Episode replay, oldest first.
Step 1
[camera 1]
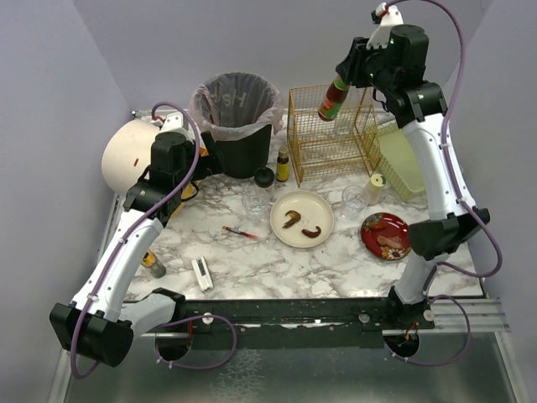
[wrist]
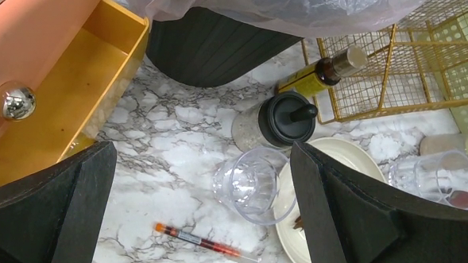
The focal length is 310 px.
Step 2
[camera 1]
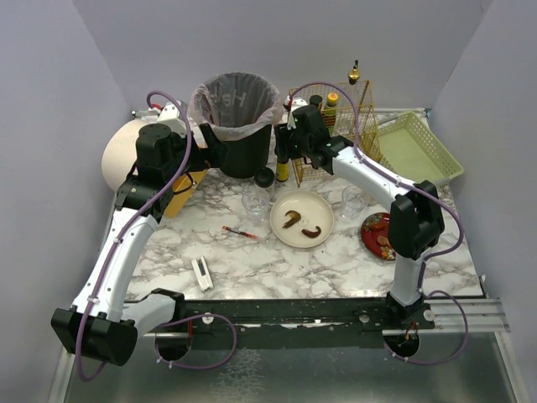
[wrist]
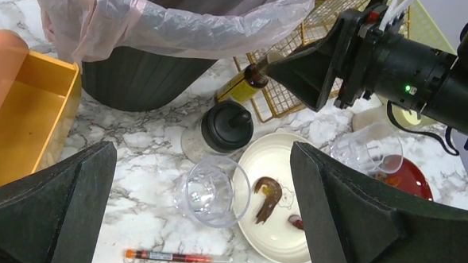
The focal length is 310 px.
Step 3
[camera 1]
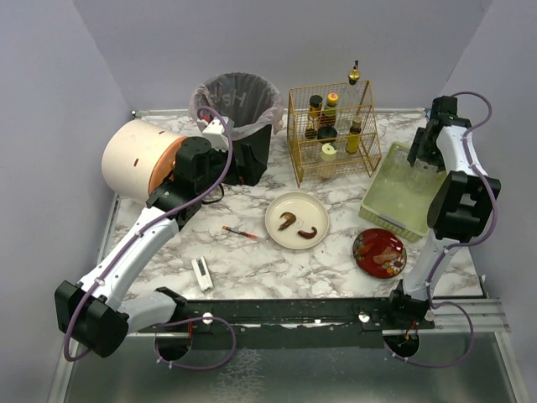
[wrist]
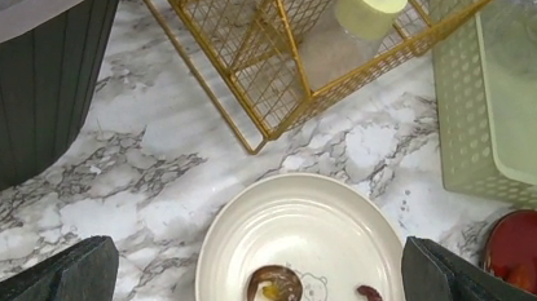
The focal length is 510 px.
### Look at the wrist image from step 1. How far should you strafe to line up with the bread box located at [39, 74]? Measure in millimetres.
left: 110

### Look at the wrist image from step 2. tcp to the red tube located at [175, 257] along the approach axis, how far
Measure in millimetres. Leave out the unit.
31

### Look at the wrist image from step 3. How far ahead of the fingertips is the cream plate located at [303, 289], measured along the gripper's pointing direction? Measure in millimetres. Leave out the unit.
129

